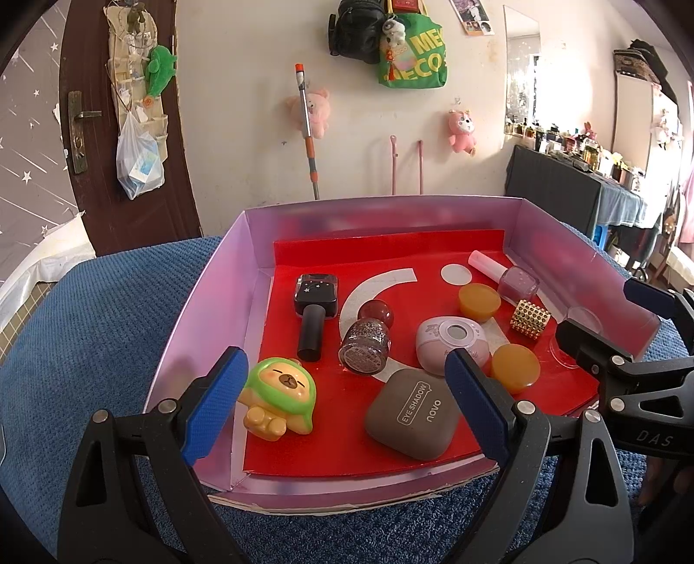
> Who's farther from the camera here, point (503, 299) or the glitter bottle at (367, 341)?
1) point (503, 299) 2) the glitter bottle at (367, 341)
1)
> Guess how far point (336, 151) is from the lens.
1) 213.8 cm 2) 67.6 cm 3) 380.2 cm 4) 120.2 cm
4)
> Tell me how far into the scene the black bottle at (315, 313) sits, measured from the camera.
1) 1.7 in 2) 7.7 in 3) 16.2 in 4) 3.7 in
2)
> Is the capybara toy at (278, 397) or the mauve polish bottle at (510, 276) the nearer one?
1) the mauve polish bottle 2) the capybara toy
2)
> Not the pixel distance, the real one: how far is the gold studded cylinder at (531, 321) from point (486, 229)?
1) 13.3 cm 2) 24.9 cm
1)
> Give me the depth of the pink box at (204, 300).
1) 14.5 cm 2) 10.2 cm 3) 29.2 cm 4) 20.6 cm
1)
